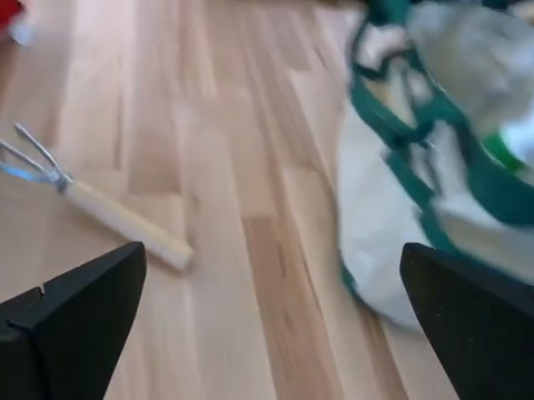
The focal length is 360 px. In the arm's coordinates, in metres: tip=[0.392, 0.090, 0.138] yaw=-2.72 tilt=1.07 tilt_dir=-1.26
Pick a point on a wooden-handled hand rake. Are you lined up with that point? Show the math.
Wooden-handled hand rake: pixel (85, 199)
Where the gripper would land, going straight down: (215, 383)
Error right in the picture ≈ -0.096 m
Error up in the picture ≈ 0.099 m
Picture right, in the arm's axes = (cos(yaw), sin(yaw)) = (cos(-2.72), sin(-2.72)) = (-0.912, -0.409)
Picture up, in the arm's axes = (-sin(yaw), cos(yaw)) = (0.409, -0.912)
Move = error right × picture right + error up × picture up = -0.096 × (-0.912, -0.409) + 0.099 × (0.409, -0.912) = (0.128, -0.051) m
Target = tip + move = (0.392, 0.090) + (0.128, -0.051) = (0.520, 0.039) m
Length of the move = √(0.128² + (-0.051)²) = 0.138 m
Lined up (within 0.02 m)? 0.138 ≥ 0.02, so no
